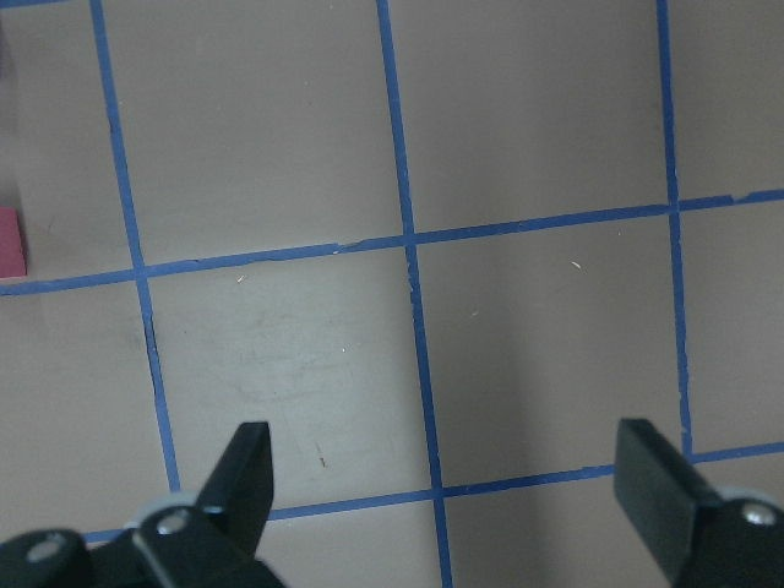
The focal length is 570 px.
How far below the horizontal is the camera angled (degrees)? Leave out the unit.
83
